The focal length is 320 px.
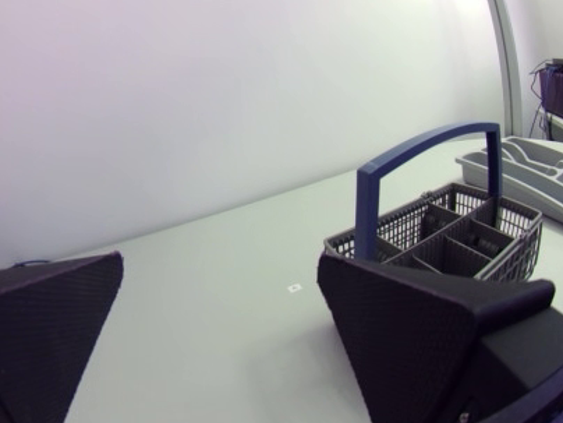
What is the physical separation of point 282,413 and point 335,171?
0.71 meters

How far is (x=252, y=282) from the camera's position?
0.48m

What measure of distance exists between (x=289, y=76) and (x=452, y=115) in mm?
691

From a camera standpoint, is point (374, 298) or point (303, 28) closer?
point (374, 298)

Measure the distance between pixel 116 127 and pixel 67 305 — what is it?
678 mm

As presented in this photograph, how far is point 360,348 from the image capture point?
0.275 feet

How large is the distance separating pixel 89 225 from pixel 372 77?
2.857 ft

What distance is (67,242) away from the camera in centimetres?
64.9

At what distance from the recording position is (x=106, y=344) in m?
0.37

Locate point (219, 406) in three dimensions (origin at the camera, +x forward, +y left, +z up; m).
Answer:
(0.276, 0.053, -0.202)

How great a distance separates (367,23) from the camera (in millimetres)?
787

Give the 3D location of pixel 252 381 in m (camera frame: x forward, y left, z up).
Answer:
(0.305, 0.023, -0.183)

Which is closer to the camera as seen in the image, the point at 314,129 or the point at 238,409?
the point at 238,409

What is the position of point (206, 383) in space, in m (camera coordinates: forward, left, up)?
(0.307, 0.073, -0.192)

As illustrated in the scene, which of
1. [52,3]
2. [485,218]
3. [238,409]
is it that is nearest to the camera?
[238,409]

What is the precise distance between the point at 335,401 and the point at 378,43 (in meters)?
0.90

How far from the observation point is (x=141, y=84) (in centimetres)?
61.5

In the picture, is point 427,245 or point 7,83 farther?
point 7,83

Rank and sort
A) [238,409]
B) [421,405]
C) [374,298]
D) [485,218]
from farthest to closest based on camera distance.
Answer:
1. [485,218]
2. [238,409]
3. [374,298]
4. [421,405]

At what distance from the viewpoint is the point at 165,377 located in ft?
1.04

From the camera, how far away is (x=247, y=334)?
37.6cm

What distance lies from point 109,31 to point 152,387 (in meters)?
0.70

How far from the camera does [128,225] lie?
70.2cm
